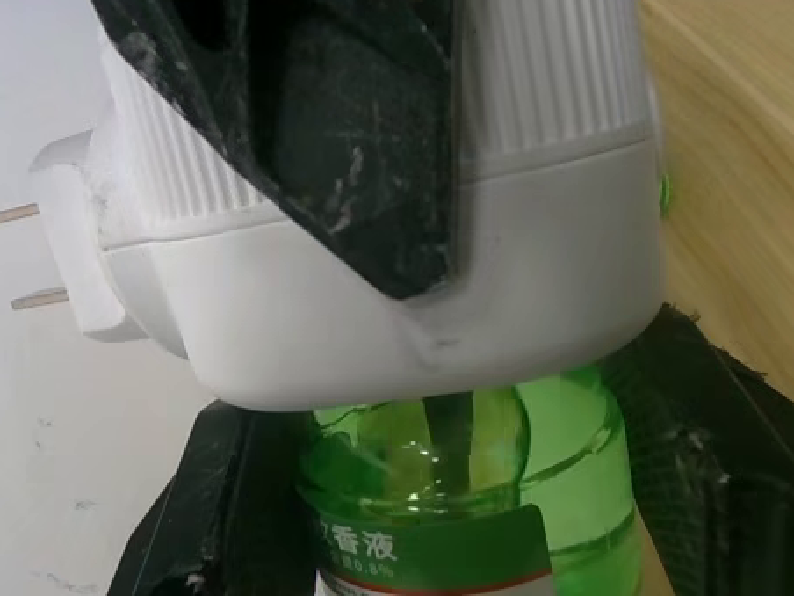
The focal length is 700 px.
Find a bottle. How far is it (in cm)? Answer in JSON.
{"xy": [475, 533], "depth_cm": 7.0}
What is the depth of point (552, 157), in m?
0.06
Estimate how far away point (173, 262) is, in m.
0.06
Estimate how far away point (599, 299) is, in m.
0.06
